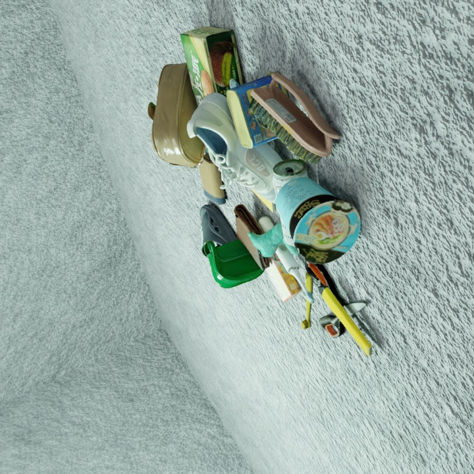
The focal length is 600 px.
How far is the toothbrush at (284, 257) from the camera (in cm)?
120.3
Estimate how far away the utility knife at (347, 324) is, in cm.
105.3
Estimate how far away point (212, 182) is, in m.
1.456
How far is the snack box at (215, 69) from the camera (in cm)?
112.6
